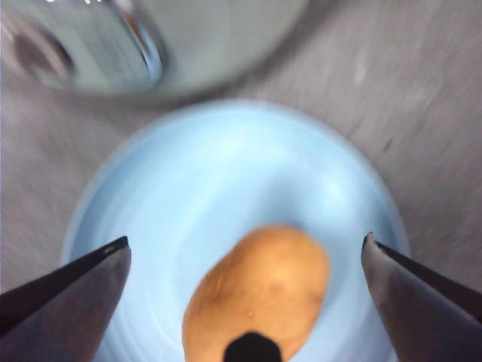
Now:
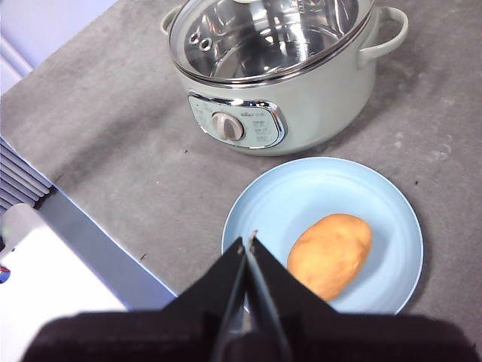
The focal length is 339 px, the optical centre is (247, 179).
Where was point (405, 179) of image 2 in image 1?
[372, 138]
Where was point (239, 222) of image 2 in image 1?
[99, 233]
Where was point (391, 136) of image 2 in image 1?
[349, 58]
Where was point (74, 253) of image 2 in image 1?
out of view
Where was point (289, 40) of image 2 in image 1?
out of view
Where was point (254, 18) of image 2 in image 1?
out of view
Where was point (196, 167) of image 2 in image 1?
[16, 124]
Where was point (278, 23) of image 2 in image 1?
out of view
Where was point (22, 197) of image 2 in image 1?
out of view
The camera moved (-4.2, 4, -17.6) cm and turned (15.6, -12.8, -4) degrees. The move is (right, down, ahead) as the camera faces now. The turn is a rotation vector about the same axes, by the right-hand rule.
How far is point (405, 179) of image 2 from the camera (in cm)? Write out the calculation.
Match in image 1: (372, 138)
Lens distortion: small
Corrected for the turn = (372, 138) rotated by (-15.6, 12.8, 4) degrees = (469, 245)
Shift in y = 245 - 179 = 66 px
Pixels from centre = 245 - 179 = 66 px
Depth = (focal length × move down - pixels from centre × move ahead) / shift = (339 × 4 - 66 × (-17.6)) / 66 = (1356 - (-1161.6)) / 66 = 2517.6 / 66 = 38.1 cm
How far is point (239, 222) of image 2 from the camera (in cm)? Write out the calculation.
Match in image 1: (99, 233)
Lens distortion: small
Corrected for the turn = (99, 233) rotated by (-15.6, 12.8, 4) degrees = (168, 319)
Shift in y = 319 - 222 = 97 px
Pixels from centre = 319 - 179 = 140 px
Depth = (focal length × move down - pixels from centre × move ahead) / shift = (339 × 4 - 140 × (-17.6)) / 97 = (1356 - (-2464)) / 97 = 3820 / 97 = 39.4 cm
